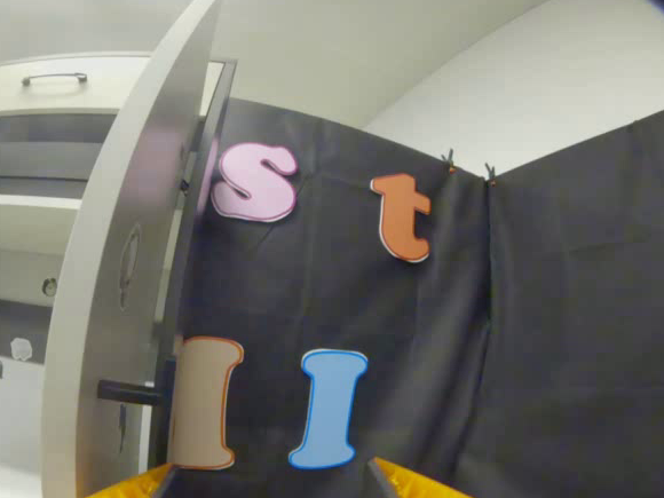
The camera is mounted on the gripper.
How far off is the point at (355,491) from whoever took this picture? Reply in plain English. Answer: It's 72.2 cm away.
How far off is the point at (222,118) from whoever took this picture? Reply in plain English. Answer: It's 50.6 cm away.
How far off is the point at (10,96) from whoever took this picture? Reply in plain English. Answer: It's 35.3 cm away.
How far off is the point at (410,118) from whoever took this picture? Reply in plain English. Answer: It's 168.8 cm away.
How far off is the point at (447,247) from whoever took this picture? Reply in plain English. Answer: It's 93.9 cm away.
